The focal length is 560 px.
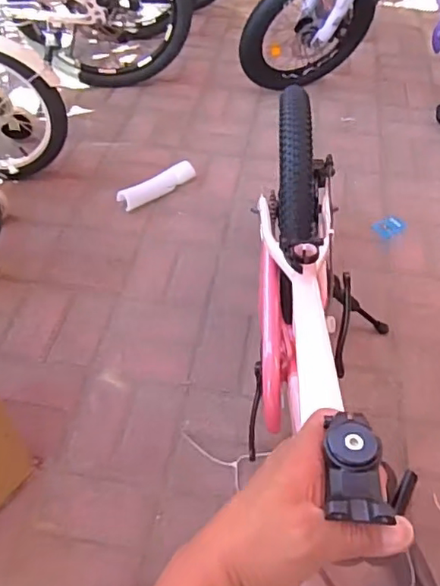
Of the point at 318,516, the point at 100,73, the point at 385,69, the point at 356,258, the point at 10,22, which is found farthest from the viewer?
the point at 385,69

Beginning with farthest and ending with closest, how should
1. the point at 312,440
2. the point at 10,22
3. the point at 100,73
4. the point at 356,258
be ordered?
the point at 100,73 → the point at 10,22 → the point at 356,258 → the point at 312,440

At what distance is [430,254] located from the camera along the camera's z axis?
1357mm

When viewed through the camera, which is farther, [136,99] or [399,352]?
[136,99]

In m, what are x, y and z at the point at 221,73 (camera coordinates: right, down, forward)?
(0.006, -0.741, 1.862)

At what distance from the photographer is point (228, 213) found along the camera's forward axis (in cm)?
143.4

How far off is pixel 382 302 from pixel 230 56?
44.57 inches

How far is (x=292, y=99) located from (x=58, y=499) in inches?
30.56

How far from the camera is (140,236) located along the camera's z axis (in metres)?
1.366

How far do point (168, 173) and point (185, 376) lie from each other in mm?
576

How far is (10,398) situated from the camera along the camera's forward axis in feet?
3.370

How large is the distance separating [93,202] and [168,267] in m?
0.270

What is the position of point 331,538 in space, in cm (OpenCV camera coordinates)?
(6.3, 14.0, 33.2)

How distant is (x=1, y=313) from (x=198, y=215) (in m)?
0.524

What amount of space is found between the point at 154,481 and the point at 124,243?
58.0 cm

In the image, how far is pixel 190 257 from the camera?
134.6 cm

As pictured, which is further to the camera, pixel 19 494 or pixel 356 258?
pixel 356 258

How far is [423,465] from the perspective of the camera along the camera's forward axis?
1.005 m

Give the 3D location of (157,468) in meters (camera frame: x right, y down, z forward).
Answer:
(-0.108, 0.301, 0.993)

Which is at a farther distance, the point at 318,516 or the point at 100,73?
the point at 100,73

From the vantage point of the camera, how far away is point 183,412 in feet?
3.505

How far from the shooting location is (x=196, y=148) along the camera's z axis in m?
1.630

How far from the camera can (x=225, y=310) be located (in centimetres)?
121.9
